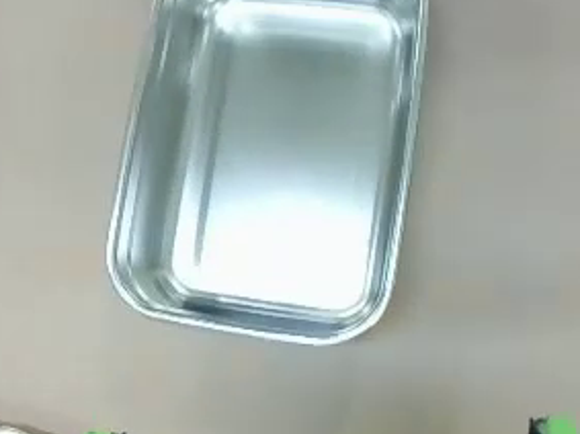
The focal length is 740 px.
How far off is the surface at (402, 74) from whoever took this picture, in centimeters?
36.5 cm
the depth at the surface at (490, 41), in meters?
0.373 m
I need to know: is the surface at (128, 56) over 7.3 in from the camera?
yes
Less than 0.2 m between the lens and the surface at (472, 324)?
no
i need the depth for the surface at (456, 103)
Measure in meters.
0.371 m
